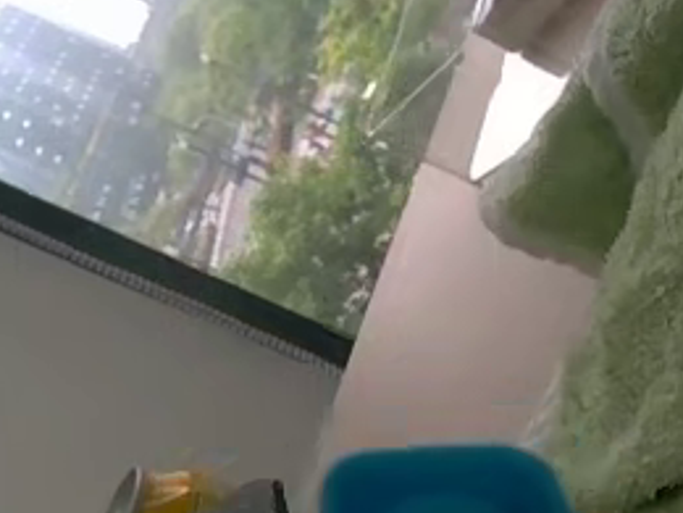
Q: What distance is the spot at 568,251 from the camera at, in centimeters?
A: 32.0
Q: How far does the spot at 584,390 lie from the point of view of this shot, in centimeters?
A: 24.4
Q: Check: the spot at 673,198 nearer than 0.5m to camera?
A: yes
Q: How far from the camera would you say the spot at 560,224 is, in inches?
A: 12.3
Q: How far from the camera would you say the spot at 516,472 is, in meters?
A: 0.060
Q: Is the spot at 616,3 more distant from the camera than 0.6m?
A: no
